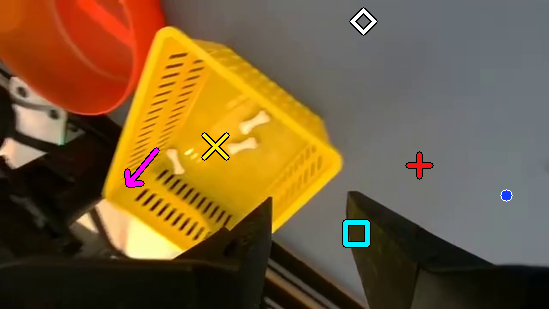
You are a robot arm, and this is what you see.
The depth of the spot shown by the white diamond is 158 mm.
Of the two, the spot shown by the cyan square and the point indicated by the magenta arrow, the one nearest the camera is the spot shown by the cyan square.
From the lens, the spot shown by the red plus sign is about 191 mm away.
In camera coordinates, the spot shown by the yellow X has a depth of 224 mm.
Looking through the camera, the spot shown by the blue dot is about 185 mm away.
